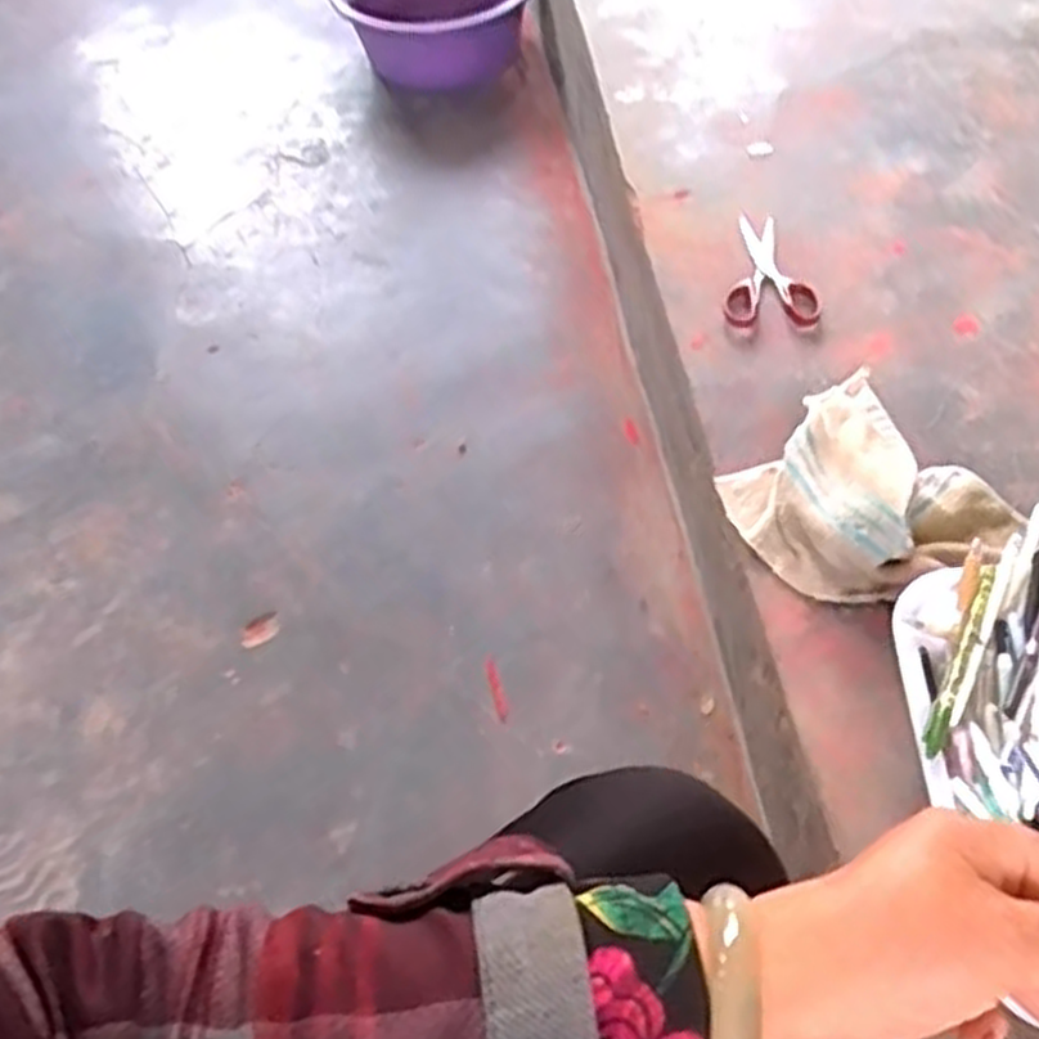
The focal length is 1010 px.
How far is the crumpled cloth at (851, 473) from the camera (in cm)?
77.0
